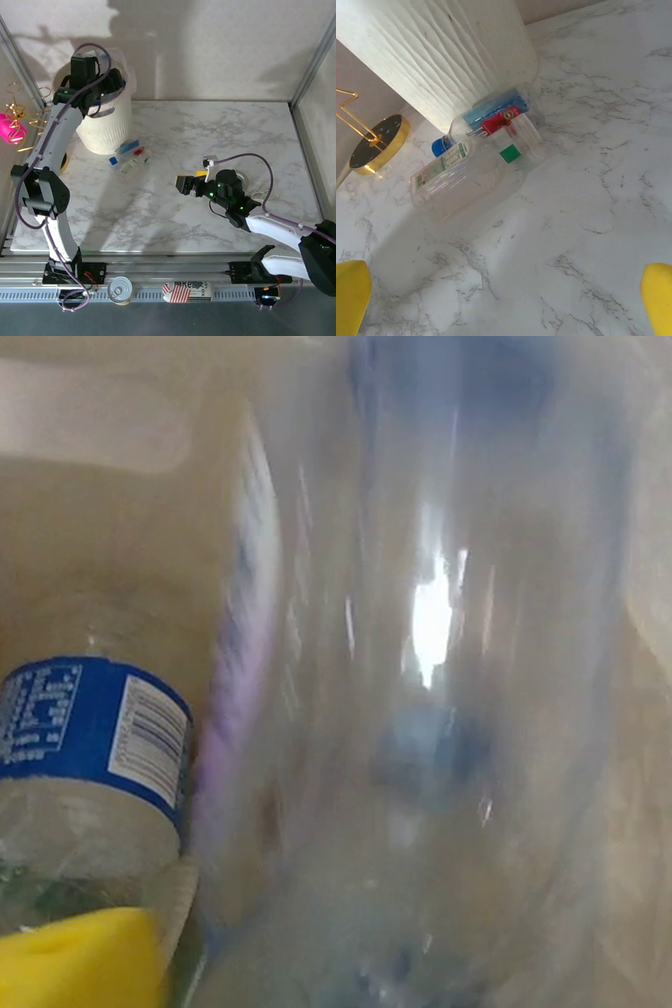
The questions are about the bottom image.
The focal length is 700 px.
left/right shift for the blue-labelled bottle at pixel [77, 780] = Left: 91 mm
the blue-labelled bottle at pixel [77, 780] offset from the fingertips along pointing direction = 79 mm
